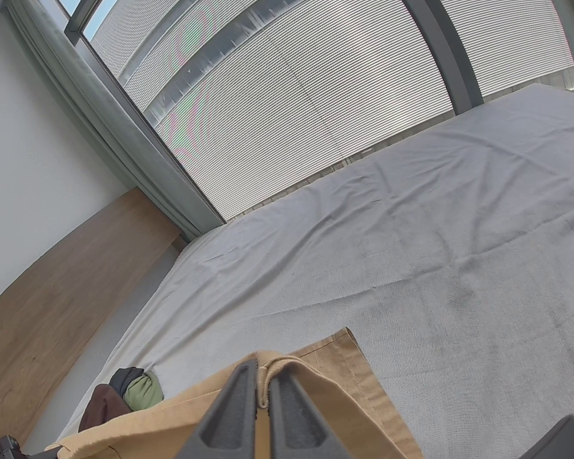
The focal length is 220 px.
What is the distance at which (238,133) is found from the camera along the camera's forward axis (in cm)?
95.1

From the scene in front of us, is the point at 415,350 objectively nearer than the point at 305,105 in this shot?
Yes

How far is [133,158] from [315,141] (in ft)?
2.972

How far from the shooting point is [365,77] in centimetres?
76.6

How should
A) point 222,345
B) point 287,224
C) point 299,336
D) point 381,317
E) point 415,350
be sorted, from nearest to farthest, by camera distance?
point 415,350
point 381,317
point 299,336
point 222,345
point 287,224

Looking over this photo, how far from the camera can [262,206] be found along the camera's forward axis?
1.125m

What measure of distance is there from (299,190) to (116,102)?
40.71 inches

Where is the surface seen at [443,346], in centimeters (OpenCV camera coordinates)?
(19.0, 13.4, 21.6)

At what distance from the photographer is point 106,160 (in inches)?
39.15

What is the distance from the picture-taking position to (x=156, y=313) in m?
0.707

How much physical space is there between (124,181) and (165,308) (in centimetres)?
83.3

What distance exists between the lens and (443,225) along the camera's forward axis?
365 millimetres

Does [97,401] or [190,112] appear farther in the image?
[190,112]

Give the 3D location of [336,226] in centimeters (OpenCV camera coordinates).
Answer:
(12.6, -0.8, 55.9)

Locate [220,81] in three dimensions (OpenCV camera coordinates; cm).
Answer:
(-26.6, -63.7, 83.0)

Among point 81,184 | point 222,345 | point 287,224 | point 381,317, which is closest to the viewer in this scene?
point 381,317

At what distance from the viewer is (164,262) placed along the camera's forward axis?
3.566 feet

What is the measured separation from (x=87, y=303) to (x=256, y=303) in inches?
30.96

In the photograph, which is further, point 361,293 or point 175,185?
point 175,185

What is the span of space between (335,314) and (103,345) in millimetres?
940

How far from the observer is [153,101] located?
91.3 centimetres

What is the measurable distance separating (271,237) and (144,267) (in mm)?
713

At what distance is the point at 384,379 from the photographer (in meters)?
0.225
